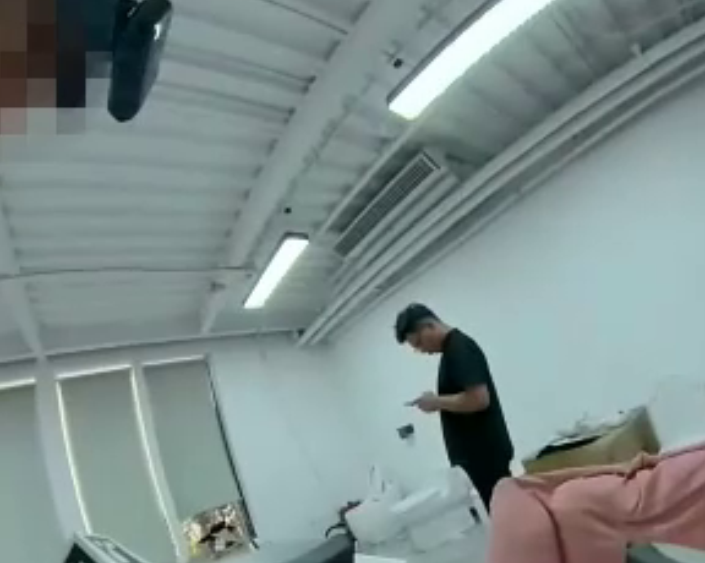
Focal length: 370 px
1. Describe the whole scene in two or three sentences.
The view is tilted and looks up across a white room with exposed ceiling beams, bright strip lights and covered windows. A dark-haired person in a black T-shirt stands near the wall, looking down at something in their hands. Pink fabric, an open cardboard box and some white items are in the lower part of the view, and part of the upper left corner is pixelated.
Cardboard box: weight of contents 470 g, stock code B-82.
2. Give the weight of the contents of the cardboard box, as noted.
470 g
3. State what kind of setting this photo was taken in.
It is an indoor room with white walls and a white beamed ceiling.
4. Please estimate how far pixel (152,321) lies from the point at (681,517).
4.58 metres
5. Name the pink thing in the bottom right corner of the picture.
Pink fabric
6. What distance separates pixel (312,113) from pixel (221,429)?
3.42 metres
